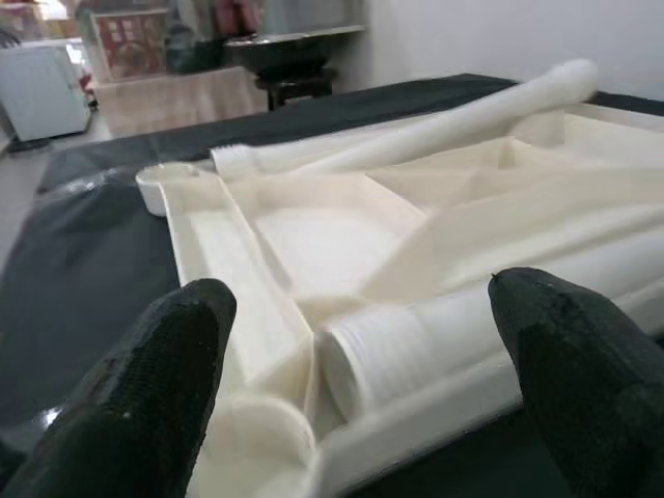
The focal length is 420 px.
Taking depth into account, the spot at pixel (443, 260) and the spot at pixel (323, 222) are 12.9 cm apart.
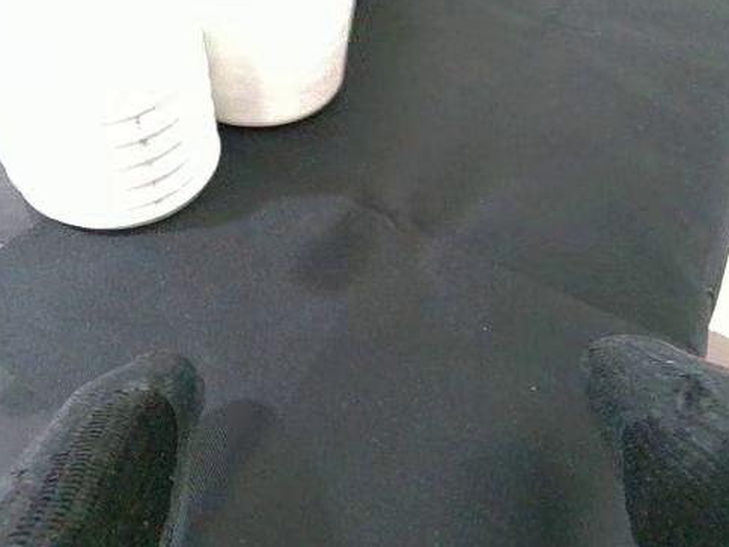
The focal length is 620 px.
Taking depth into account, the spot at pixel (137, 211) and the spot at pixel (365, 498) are 9.9 cm apart.
